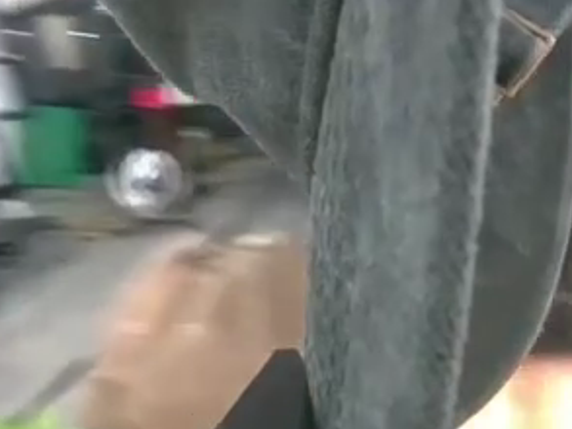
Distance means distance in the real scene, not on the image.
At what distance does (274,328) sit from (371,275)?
13.98 inches

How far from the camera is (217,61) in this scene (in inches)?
4.28

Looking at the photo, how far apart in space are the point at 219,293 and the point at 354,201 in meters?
0.356

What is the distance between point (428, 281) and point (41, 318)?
349.5 centimetres

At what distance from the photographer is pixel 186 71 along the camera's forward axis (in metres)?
0.114

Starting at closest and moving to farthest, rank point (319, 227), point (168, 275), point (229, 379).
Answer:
point (319, 227) → point (229, 379) → point (168, 275)

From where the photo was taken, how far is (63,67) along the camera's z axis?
4.789 m

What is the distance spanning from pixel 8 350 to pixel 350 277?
10.559 ft

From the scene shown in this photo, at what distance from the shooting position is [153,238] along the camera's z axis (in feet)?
14.315

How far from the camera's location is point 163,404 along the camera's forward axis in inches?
15.88

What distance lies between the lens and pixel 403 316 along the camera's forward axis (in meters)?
0.067

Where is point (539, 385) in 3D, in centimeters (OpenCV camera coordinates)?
(23.9, 16.1, 59.1)

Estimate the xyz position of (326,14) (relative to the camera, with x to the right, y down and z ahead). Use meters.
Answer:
(0.006, -0.028, 0.091)

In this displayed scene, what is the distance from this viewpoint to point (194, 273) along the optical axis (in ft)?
1.473

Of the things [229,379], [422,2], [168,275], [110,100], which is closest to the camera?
[422,2]

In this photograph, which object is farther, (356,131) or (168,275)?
(168,275)

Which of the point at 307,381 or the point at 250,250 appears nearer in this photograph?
the point at 307,381

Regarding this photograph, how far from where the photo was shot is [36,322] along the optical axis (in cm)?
323.9

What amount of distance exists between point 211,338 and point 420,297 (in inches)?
13.61

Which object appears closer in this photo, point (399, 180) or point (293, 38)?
point (399, 180)

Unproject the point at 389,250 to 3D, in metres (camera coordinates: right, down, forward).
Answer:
(0.011, 0.004, 0.069)

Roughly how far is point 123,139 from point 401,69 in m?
5.087

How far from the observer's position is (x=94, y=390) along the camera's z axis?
41.4 centimetres
